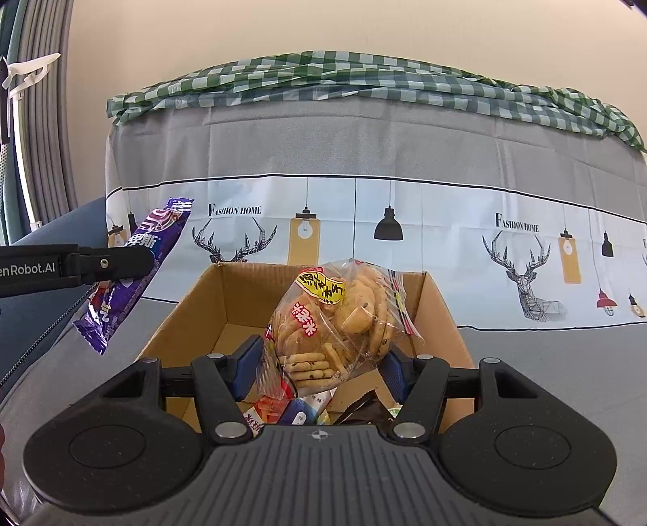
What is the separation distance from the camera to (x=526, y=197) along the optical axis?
0.554 meters

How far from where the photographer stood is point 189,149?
1.937ft

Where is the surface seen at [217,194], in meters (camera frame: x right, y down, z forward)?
(-0.222, -0.167, 0.612)

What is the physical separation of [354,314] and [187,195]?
610mm

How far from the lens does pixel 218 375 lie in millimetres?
81

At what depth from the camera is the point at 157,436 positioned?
1.96 inches

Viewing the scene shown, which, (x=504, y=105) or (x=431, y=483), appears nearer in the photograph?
(x=431, y=483)

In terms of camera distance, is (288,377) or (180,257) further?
(180,257)

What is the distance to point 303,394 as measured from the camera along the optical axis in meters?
0.117

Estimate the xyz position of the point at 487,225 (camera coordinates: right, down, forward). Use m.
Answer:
(0.350, -0.096, 0.562)

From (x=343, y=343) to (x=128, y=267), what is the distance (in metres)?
0.132

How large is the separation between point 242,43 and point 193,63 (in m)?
0.152

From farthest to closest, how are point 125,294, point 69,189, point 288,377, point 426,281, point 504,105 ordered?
point 69,189, point 504,105, point 426,281, point 125,294, point 288,377

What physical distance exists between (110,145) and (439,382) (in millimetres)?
782

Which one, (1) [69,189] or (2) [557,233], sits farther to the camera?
(1) [69,189]

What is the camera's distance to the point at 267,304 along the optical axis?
410 millimetres

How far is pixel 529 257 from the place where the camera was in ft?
1.793

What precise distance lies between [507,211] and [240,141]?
0.596 metres

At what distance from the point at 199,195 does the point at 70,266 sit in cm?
54.8

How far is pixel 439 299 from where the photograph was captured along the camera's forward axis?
12.44 inches

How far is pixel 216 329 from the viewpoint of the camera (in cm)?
39.4

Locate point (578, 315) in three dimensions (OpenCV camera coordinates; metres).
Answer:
(0.553, 0.095, 0.466)

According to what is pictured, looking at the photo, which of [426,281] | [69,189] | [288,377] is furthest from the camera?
[69,189]
